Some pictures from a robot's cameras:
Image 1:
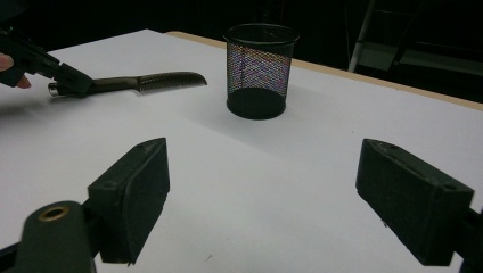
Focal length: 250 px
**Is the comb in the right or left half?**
left

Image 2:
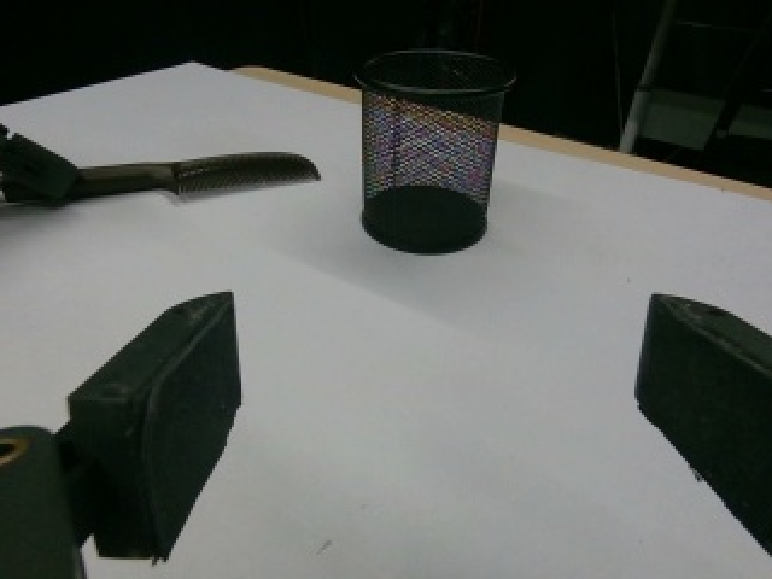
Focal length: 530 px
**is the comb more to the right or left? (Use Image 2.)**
left

